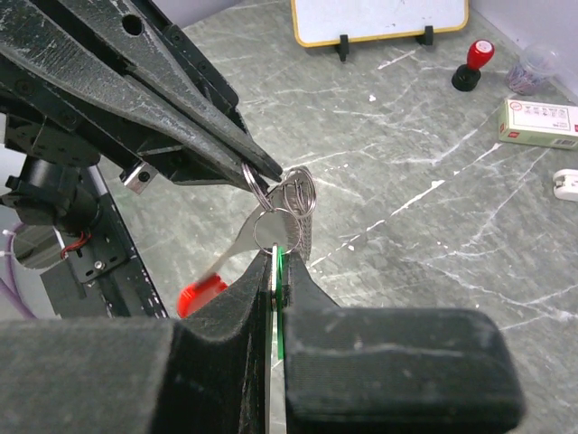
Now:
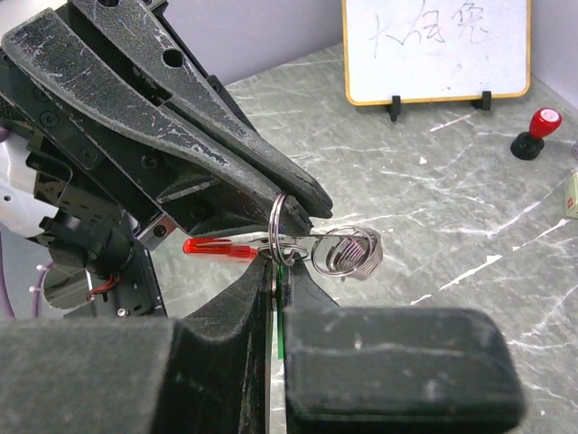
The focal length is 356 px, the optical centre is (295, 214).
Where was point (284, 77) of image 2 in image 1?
[232, 21]
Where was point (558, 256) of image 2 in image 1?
[492, 176]
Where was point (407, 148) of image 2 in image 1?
[357, 87]
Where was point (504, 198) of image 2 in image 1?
[446, 128]
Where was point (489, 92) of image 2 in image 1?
[430, 27]
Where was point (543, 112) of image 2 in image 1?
[478, 44]
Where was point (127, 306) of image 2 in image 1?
[103, 258]
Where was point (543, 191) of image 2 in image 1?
[480, 119]
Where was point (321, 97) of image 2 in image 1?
[270, 40]
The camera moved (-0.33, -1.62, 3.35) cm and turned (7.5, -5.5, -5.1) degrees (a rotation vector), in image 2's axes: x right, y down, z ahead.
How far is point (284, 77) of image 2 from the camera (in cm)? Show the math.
In image 1: (232, 21)
Lens distortion: small
With the camera's turn undone = (232, 21) rotated by (-7.5, 5.5, 5.1) degrees = (284, 76)
Disparity in y = 76 − 77 = -1 px, too small to triangulate
Depth by eye ≈ 67.4 cm
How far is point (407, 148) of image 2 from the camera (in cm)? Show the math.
In image 1: (357, 87)
Lens distortion: small
With the camera's turn undone = (357, 87) rotated by (-7.5, 5.5, 5.1) degrees = (399, 143)
Disparity in x = 399 − 407 = -8 px, too small to triangulate
Depth by eye ≈ 56.8 cm
